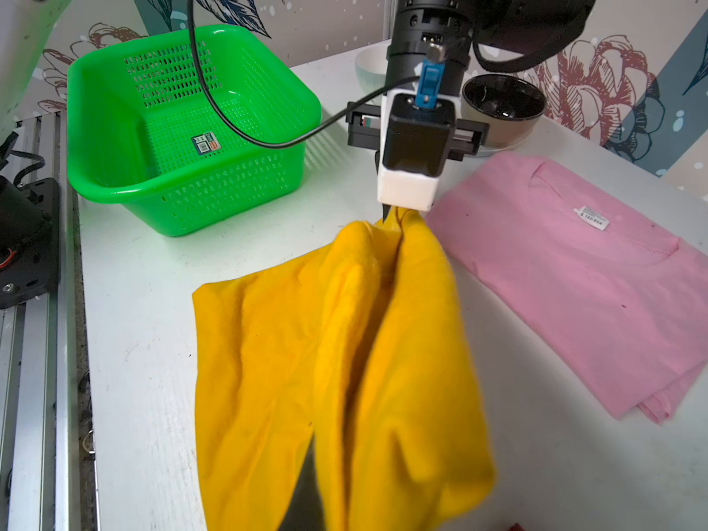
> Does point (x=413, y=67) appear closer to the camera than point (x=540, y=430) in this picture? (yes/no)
yes
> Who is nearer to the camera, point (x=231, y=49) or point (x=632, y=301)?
point (x=632, y=301)
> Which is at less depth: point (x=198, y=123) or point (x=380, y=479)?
point (x=380, y=479)
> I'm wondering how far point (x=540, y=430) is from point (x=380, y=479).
24.3 cm
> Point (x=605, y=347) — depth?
28.5 cm
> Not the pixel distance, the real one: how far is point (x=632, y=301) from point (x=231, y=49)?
65.3 cm
